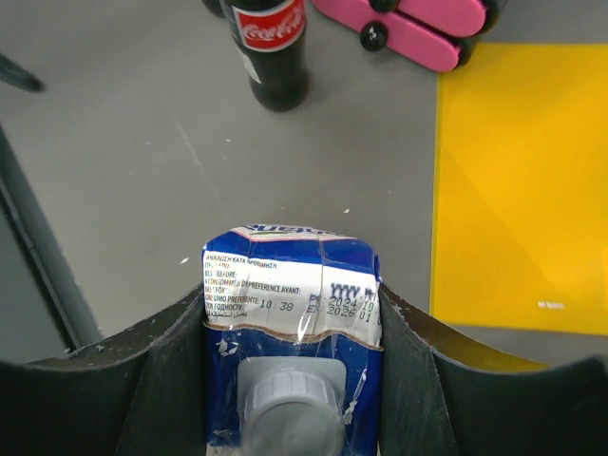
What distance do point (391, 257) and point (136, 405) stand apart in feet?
1.183

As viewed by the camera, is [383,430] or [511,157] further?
[511,157]

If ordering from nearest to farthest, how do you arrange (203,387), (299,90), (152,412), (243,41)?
(152,412)
(203,387)
(243,41)
(299,90)

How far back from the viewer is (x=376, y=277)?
11.9cm

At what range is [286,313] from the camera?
0.350 feet

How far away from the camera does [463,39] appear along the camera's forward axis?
1.169 ft

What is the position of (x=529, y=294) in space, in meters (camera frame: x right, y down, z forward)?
(0.236, 0.066, 0.385)

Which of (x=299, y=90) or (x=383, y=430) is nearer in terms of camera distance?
(x=383, y=430)

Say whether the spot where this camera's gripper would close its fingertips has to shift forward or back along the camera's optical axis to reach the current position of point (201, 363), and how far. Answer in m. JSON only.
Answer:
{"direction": "back", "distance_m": 0.045}

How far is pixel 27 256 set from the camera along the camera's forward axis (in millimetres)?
420

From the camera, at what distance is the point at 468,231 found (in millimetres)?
398

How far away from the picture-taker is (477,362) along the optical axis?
67mm

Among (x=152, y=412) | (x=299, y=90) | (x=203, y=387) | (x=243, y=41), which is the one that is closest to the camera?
(x=152, y=412)

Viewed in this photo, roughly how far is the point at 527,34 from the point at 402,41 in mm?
154

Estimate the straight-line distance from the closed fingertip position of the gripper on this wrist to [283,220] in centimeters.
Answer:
26.4

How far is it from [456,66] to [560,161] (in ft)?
0.503

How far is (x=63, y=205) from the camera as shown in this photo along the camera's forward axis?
1.389 ft

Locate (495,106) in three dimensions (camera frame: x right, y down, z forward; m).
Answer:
(0.213, -0.138, 0.411)

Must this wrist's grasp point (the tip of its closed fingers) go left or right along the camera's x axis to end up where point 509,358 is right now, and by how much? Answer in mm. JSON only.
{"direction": "right", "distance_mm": 43}

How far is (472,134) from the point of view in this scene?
40.9cm

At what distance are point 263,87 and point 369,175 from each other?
0.145 m

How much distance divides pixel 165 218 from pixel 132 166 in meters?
0.074

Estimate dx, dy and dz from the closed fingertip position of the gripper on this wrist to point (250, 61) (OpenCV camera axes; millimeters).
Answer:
(-43, -168, 174)

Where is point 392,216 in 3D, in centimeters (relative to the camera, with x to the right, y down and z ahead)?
(9.7, -1.6, 40.6)

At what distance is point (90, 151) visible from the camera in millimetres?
429

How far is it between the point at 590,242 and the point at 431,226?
0.163 metres

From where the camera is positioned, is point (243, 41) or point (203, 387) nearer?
point (203, 387)
